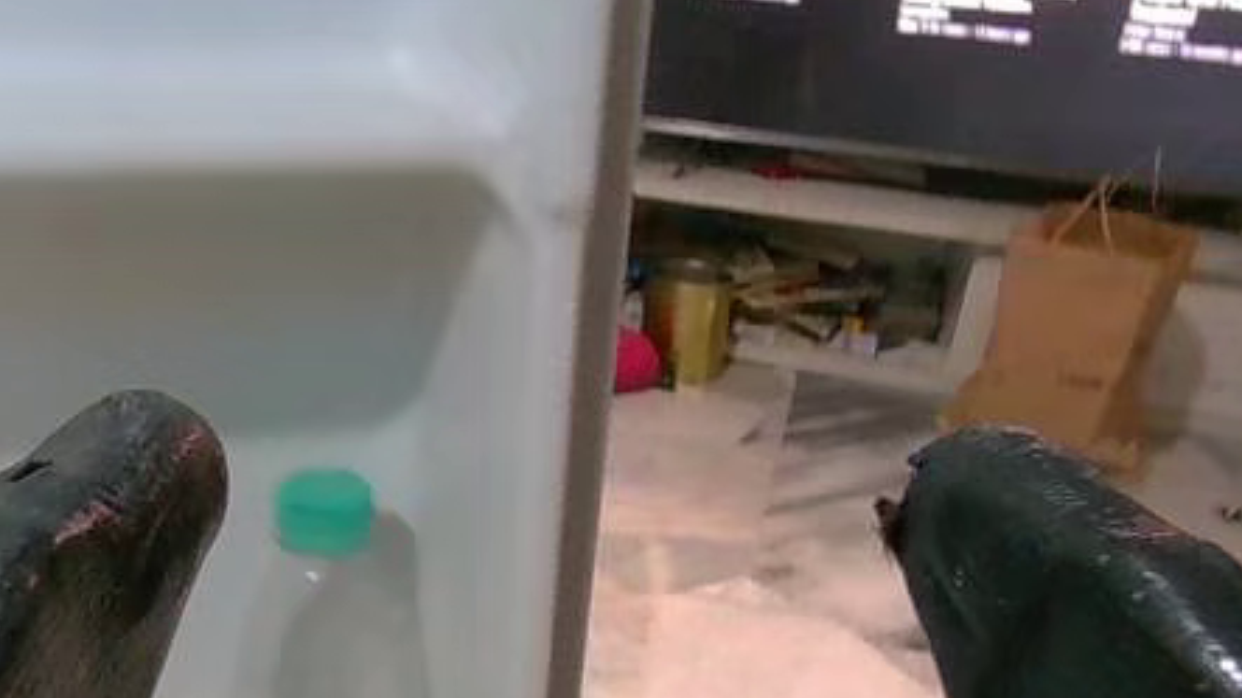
[request] 1 centimeter wide hole, the ribbed teal cap pass or not
(yes/no)
[reply] no
